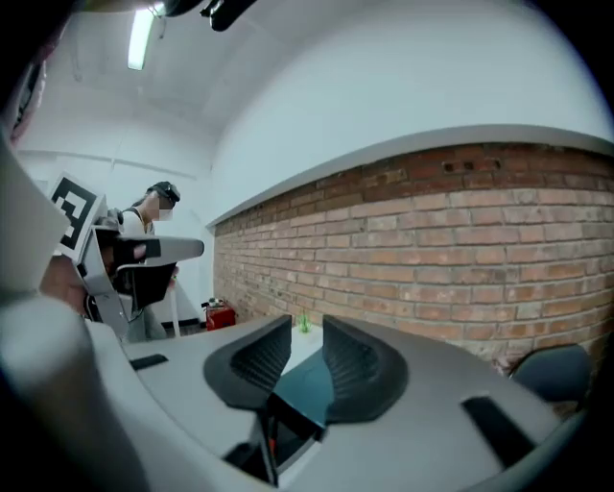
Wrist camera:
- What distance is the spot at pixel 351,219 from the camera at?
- 56.5 cm
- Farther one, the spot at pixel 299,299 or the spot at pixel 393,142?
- the spot at pixel 299,299
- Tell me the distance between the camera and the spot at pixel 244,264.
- 112.3 cm
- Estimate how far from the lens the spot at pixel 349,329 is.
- 8.2 cm
